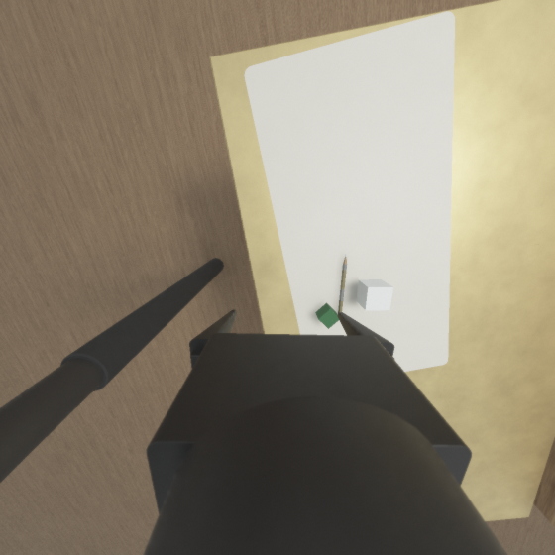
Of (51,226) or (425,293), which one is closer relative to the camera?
(425,293)

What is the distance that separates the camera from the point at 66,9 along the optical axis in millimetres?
923

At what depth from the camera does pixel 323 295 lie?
371 mm

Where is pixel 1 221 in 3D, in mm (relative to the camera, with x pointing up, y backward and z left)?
(323, -1187, 1594)

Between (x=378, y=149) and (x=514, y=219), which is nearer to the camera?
(x=378, y=149)

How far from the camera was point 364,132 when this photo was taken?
0.30 meters

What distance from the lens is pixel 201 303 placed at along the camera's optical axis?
4.392ft

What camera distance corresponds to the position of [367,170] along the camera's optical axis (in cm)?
31.2

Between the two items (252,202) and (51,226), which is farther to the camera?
(51,226)

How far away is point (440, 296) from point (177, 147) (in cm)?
130.1

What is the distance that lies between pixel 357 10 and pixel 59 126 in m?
1.54

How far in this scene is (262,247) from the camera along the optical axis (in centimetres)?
34.5

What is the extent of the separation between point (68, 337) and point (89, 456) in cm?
116.5

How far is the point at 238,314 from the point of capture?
136.2cm

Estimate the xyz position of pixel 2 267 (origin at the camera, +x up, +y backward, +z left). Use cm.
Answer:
(6.4, -126.4, 169.3)

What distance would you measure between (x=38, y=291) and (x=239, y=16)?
190.0cm

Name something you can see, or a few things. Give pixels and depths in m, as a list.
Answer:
- block (327, 315): 0.352 m
- cube (374, 294): 0.327 m
- pencil (342, 284): 0.358 m

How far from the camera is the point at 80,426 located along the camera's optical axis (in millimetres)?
1643
